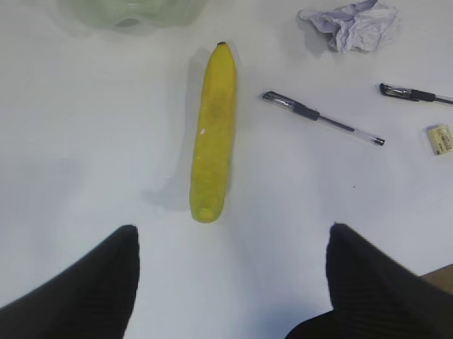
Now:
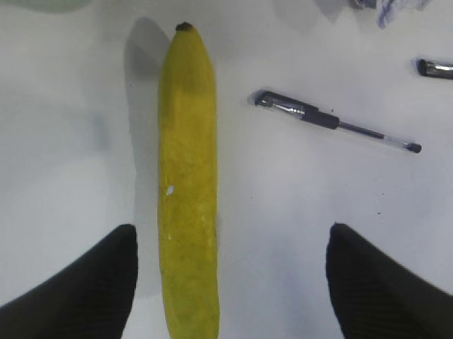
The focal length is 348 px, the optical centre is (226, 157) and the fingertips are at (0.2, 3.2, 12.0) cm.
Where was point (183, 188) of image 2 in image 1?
[210, 130]
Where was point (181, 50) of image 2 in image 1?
[218, 54]
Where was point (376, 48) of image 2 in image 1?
[348, 75]
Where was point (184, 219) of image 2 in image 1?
[209, 148]
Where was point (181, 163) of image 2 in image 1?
[211, 116]
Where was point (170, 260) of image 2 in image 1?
[197, 169]
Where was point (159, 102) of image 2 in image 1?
[203, 83]
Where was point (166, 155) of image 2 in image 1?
[202, 111]
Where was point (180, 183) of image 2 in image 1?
[209, 127]
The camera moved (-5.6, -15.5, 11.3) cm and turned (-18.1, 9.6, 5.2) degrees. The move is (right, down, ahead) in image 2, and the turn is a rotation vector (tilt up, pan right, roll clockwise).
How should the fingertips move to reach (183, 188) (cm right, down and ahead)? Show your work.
Match in image 1: (210, 130)
Lens distortion: small
With the camera's turn undone = (210, 130) rotated by (18.1, -9.6, -5.2) degrees = (138, 15)
Disparity in y = 15 - 188 = -173 px
Pixels from centre = 15 - 157 = -142 px
Depth = (focal length * move down - pixels from centre * move ahead) / disparity = (348 * (-15.5) - (-142) * 11.3) / (-173) = (-5394 - (-1604.6)) / (-173) = -3789.4 / (-173) = 21.9 cm
Right of the camera = (x - centre x) * depth / focal length = (183 - 226) * 21.9 / 348 = -2.7 cm
Down from the camera = (y - centre y) * depth / focal length = (188 - 157) * 21.9 / 348 = 2.0 cm
From the fingertips = (right, down, depth) - fingertips = (-2.7, 2.0, 21.9) - (0.2, 3.2, 12.0) = (-2.9, -1.2, 9.9) cm
Between the fingers? no
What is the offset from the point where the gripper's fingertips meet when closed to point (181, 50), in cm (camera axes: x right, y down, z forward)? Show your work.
Match in image 1: (218, 54)
Lens distortion: small
With the camera's turn undone = (218, 54) rotated by (18.1, -9.6, -5.2) degrees = (135, -83)
Disparity in y = -83 - 50 = -133 px
Pixels from centre = -83 - 157 = -240 px
Depth = (focal length * move down - pixels from centre * move ahead) / disparity = (348 * (-15.5) - (-240) * 11.3) / (-133) = (-5394 - (-2712)) / (-133) = -2682 / (-133) = 20.2 cm
Right of the camera = (x - centre x) * depth / focal length = (181 - 226) * 20.2 / 348 = -2.6 cm
Down from the camera = (y - centre y) * depth / focal length = (50 - 157) * 20.2 / 348 = -6.2 cm
From the fingertips = (right, down, depth) - fingertips = (-2.6, -6.2, 20.2) - (0.2, 3.2, 12.0) = (-2.8, -9.4, 8.2) cm
Between the fingers? no
